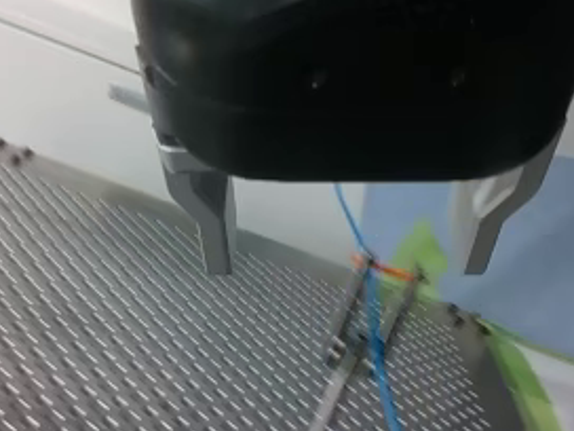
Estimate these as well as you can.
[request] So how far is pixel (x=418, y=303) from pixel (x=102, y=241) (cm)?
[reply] About 35.3 cm
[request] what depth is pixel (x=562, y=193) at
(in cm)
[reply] About 109.5 cm
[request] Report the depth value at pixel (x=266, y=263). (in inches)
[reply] About 26.4 in
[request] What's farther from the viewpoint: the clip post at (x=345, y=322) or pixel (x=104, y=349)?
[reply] Pixel (x=104, y=349)
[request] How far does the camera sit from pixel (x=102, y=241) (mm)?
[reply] About 580 mm
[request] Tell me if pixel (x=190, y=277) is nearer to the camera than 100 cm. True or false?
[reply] True
